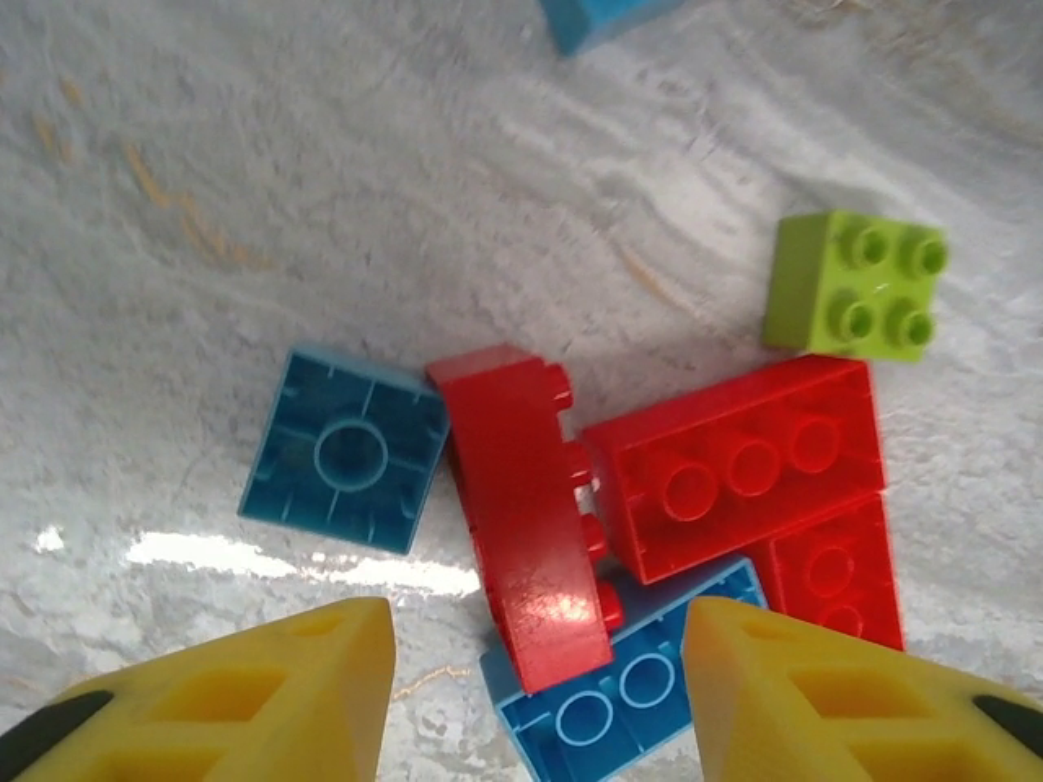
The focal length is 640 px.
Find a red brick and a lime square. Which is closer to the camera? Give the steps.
Red brick: pixel (522, 512), depth ≈ 11.7 cm
Lime square: pixel (856, 285), depth ≈ 14.3 cm
Compare the depths: 11.7 < 14.3
Answer: red brick
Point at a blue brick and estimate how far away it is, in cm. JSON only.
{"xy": [629, 691], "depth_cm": 14.1}
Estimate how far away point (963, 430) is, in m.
0.182
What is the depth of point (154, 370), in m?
0.127
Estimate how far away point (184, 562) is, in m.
0.134
